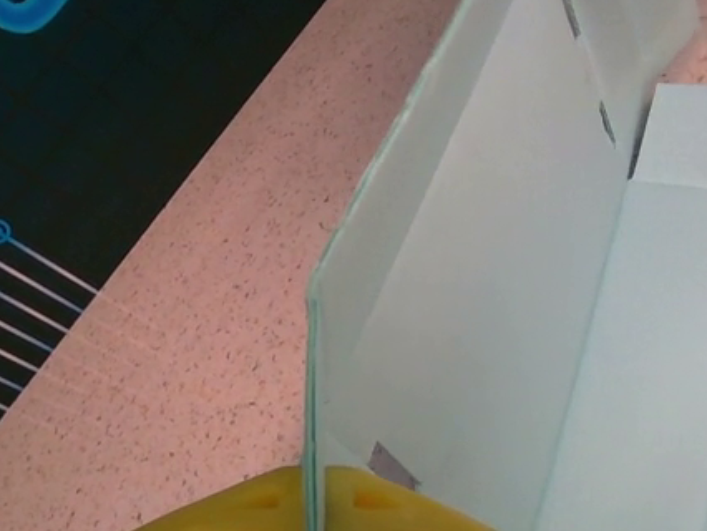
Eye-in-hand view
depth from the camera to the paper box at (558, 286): 181 millimeters.
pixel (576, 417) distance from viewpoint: 192 millimeters.
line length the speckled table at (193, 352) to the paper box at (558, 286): 239 millimeters.
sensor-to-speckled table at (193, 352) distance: 364 millimeters.
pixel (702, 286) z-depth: 205 millimeters.
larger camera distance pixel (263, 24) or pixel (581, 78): Pixel (263, 24).
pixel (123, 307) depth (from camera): 442 millimeters.
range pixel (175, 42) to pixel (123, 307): 192 millimeters.
